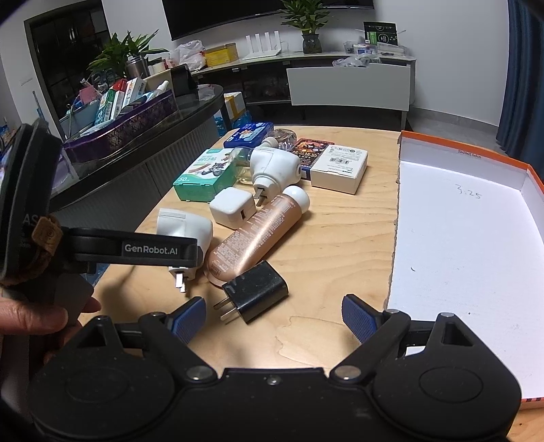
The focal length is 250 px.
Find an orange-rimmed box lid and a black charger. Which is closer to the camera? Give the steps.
Orange-rimmed box lid: at (462, 238), depth ≈ 22.0 cm
Black charger: at (255, 291), depth ≈ 19.8 cm
Compare the depths: 19.8 < 22.0
Closer: black charger
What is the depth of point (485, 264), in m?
0.191
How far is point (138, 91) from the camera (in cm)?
52.9
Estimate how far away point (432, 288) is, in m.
0.190
